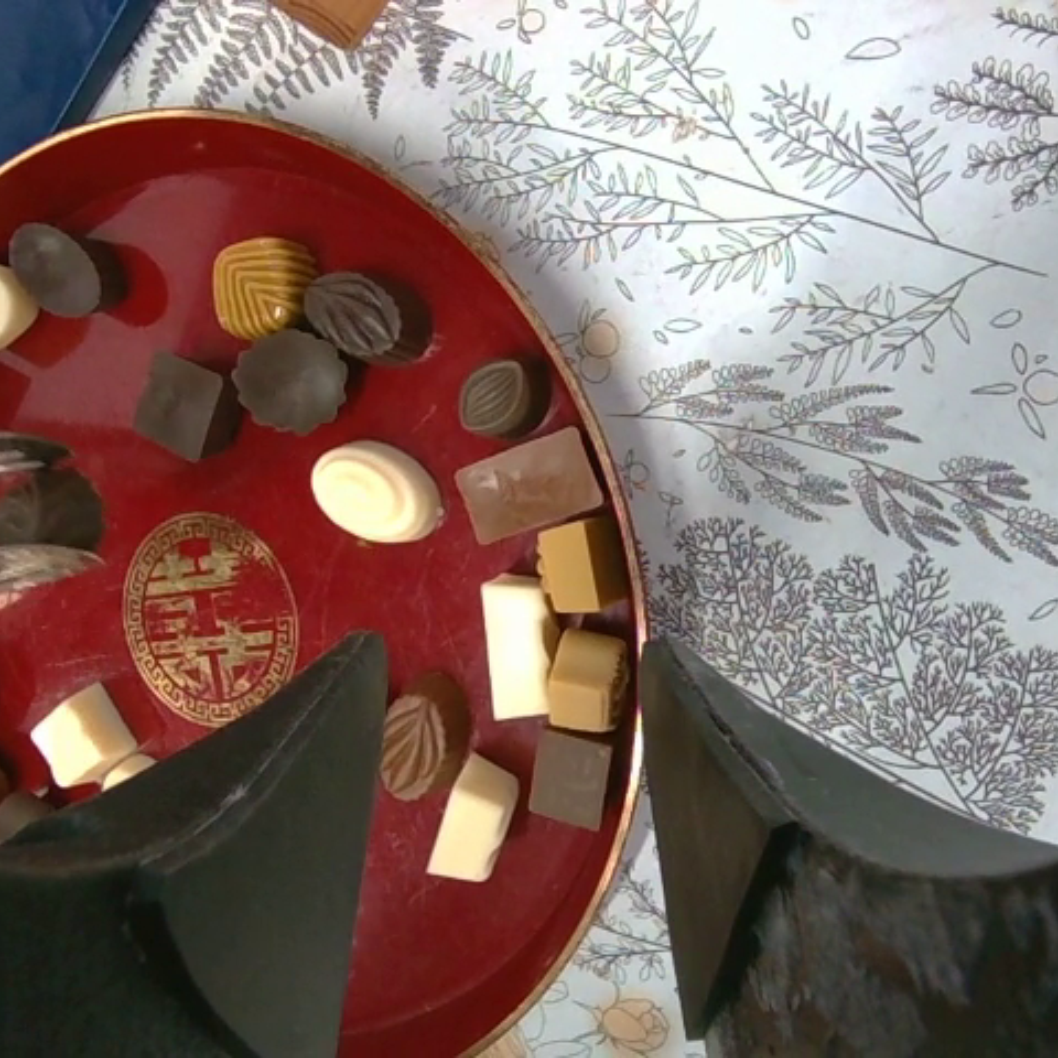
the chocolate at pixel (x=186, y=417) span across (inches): 1.2
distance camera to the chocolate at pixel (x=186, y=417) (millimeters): 282
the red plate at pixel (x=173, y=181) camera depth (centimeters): 29.2
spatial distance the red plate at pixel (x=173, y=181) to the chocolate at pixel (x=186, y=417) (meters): 0.075
